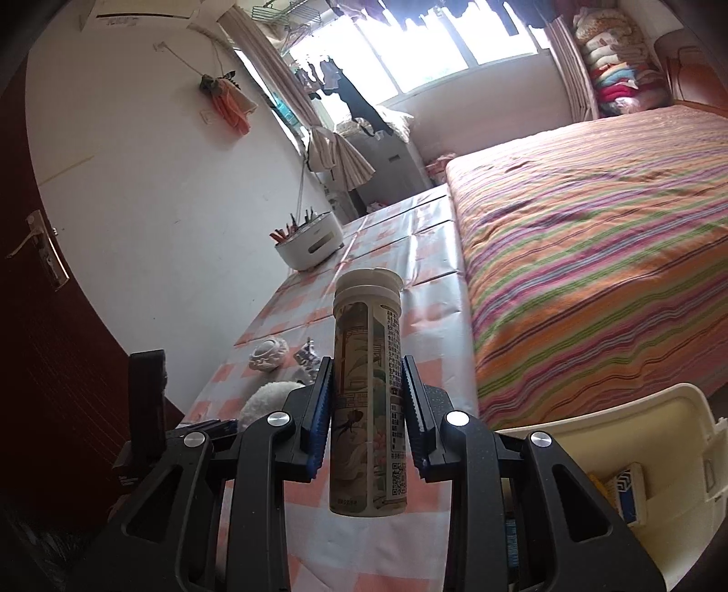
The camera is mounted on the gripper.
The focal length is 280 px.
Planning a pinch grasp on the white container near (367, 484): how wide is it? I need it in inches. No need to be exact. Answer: 1 inch
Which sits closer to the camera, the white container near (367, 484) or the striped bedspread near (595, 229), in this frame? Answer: the white container
